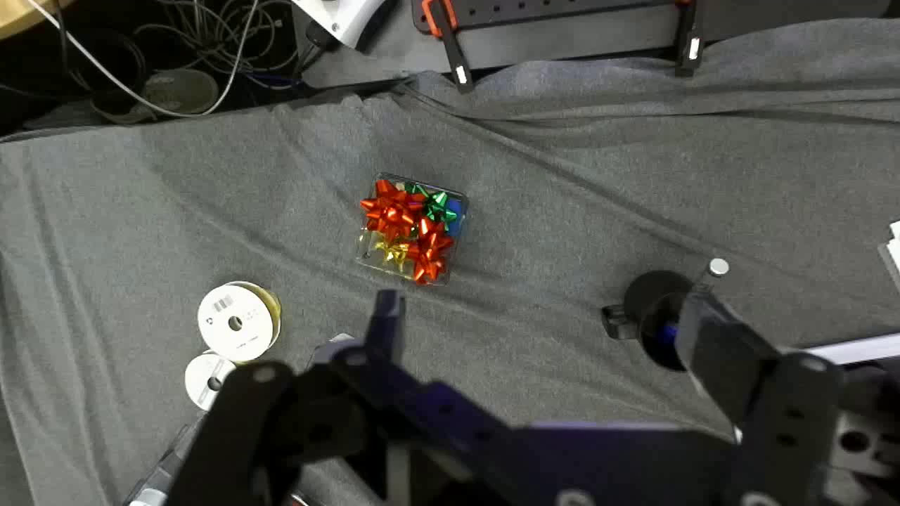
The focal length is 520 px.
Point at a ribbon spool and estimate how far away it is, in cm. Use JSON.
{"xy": [239, 313], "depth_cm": 67.7}
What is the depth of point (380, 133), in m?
0.617
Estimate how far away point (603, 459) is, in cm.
8.8
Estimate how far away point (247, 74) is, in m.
1.412
